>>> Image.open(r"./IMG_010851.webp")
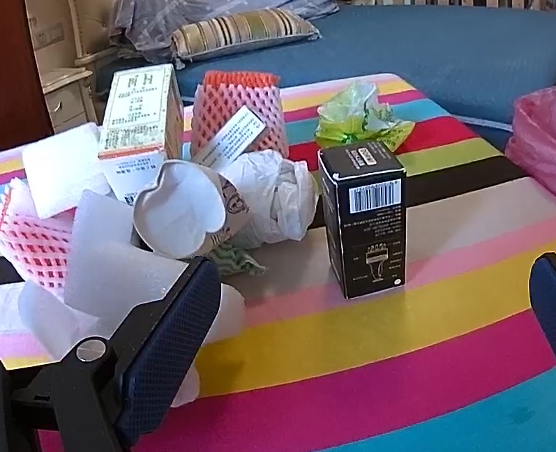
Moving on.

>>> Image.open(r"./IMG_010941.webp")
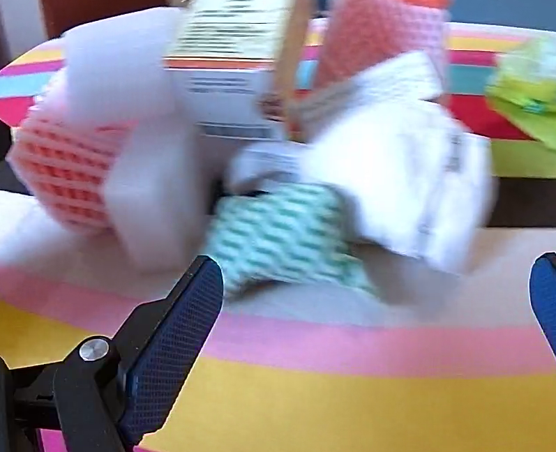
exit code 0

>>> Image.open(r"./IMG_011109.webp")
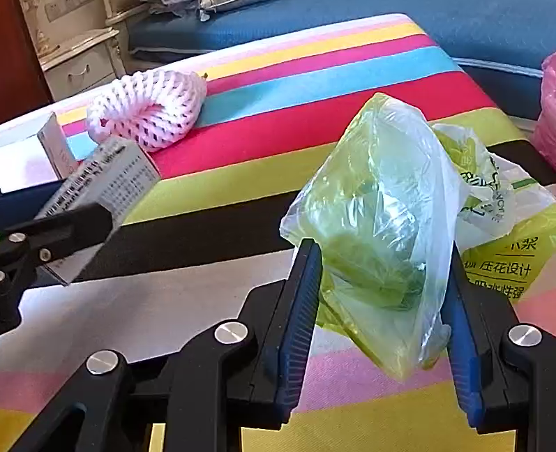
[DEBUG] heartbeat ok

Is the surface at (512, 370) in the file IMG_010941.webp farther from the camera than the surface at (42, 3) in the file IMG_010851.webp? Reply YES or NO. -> NO
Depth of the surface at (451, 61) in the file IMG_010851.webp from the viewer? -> Approx. 106.7 cm
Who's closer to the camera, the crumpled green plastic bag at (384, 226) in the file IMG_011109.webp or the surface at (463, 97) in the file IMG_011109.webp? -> The crumpled green plastic bag at (384, 226) in the file IMG_011109.webp
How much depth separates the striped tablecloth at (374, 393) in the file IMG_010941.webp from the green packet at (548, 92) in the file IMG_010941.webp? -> Approx. 5.9 cm
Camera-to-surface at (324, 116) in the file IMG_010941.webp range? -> Approx. 20.4 cm
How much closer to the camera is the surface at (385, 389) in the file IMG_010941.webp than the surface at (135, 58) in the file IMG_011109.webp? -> 171.3 cm
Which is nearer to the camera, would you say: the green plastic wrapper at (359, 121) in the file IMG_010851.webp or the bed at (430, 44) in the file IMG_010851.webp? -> The green plastic wrapper
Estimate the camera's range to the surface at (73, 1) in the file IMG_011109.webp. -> Approx. 168.8 cm
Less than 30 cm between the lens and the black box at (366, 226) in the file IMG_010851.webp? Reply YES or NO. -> YES
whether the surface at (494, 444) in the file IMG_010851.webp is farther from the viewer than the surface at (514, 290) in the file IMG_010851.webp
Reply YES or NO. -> NO
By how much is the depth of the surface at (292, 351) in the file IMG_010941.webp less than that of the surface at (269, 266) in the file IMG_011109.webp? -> 3.7 cm
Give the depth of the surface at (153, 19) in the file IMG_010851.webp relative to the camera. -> Approx. 167.2 cm
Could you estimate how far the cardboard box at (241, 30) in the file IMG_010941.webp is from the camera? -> Approx. 16.5 cm
